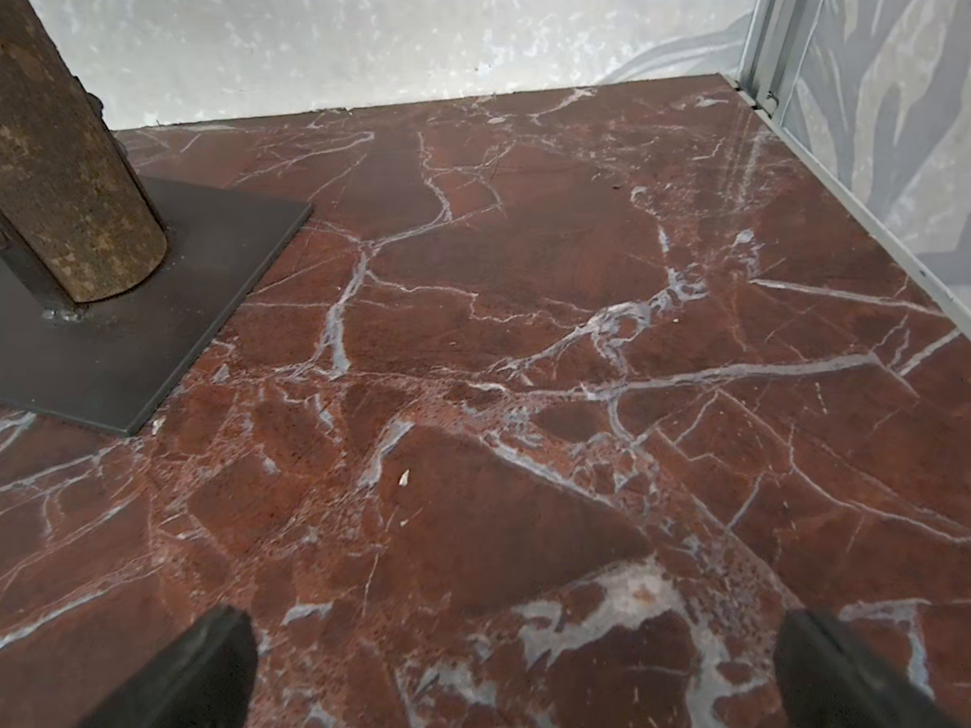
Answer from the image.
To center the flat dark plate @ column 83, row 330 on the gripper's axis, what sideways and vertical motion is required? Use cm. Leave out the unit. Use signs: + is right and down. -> [-19.4, 2.9]
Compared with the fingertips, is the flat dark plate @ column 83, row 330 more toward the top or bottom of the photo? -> top
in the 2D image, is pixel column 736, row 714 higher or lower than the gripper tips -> lower
